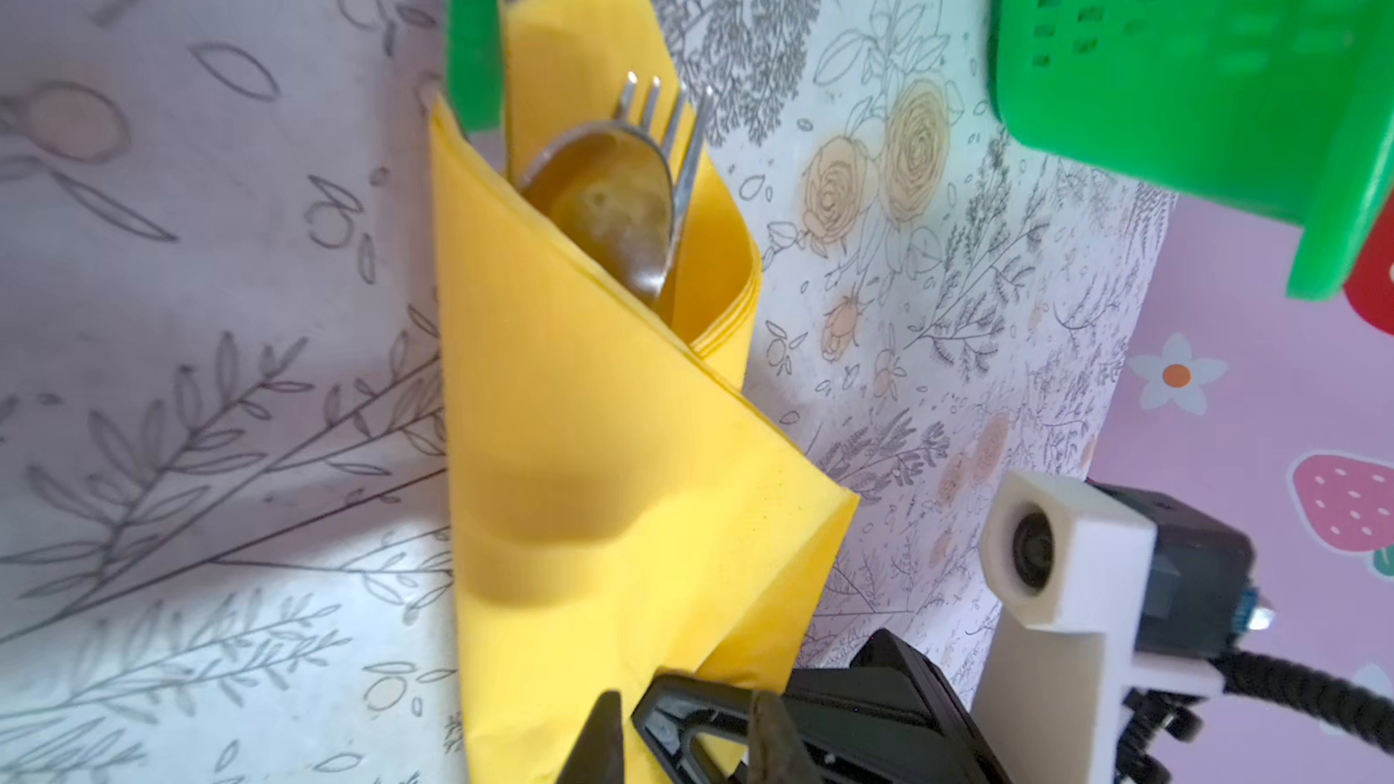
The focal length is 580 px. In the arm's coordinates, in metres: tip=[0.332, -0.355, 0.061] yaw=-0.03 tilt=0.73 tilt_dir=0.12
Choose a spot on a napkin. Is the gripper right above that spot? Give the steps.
Napkin: at (603, 473)
Spot straight below the gripper: (578, 618)
Gap right in the image ≈ 0.003 m
Gap up in the image ≈ 0.032 m
Image right, in the arm's axes = (cos(yaw), sin(yaw)) = (cos(-0.03), sin(-0.03)) = (1.000, -0.030)
Image up, in the arm's axes = (-sin(yaw), cos(yaw)) = (0.030, 1.000)
Move = gap right · image right + gap up · image up = 0.003 · (1.000, -0.030) + 0.032 · (0.030, 1.000) = (0.004, 0.032) m
New position = tip + move = (0.332, -0.355) + (0.004, 0.032) = (0.336, -0.323) m
Length of the move = √(0.004² + 0.032²) = 0.032 m
Lined up (within 0.02 m)? 0.032 ≥ 0.02, so no
